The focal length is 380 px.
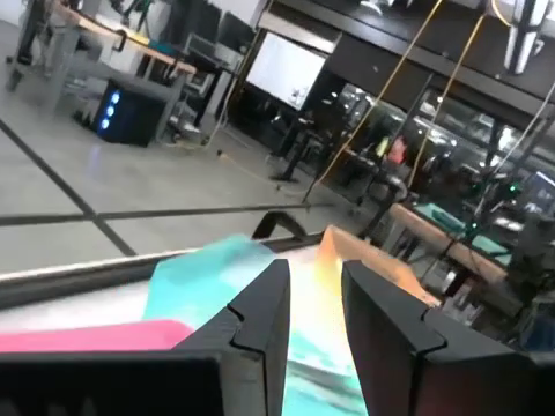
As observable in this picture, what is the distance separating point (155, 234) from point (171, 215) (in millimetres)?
339

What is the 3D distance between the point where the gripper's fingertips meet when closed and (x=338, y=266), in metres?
0.62

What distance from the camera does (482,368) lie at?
0.04 metres

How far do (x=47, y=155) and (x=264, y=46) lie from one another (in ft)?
12.42

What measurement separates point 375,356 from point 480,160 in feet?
16.83

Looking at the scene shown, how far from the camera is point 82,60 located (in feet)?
9.92

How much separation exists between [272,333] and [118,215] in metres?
2.40

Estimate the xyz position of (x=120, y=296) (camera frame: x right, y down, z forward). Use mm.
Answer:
(-158, 89, 377)

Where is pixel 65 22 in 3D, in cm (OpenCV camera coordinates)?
(-165.8, -144.9, 292.9)

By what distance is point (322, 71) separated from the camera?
5166mm

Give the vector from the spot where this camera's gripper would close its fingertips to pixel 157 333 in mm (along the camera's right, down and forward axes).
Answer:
(-99, 71, 164)

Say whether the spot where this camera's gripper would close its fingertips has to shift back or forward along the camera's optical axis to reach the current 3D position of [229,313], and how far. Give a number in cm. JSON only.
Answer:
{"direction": "back", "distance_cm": 3.7}

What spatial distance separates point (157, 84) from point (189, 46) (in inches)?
29.57

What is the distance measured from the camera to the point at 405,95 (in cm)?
486.7

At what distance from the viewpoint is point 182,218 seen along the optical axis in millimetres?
2620

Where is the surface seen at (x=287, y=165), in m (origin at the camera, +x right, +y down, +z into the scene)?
(0.136, -0.590, 5.276)

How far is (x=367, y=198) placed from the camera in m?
4.69

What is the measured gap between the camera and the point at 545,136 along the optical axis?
4265 millimetres

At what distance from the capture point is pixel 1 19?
184.37 inches

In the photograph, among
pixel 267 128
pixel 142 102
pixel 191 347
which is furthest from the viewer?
pixel 267 128

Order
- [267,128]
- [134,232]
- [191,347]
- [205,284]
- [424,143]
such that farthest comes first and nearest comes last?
[267,128]
[424,143]
[134,232]
[205,284]
[191,347]

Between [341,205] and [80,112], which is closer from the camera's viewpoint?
[80,112]

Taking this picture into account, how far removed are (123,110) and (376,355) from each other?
11.413 feet

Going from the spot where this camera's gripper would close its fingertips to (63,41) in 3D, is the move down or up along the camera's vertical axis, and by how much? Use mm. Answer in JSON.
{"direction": "up", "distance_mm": 1319}

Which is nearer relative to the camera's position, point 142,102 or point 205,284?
point 205,284

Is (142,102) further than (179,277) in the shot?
Yes

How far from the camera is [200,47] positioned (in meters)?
4.01
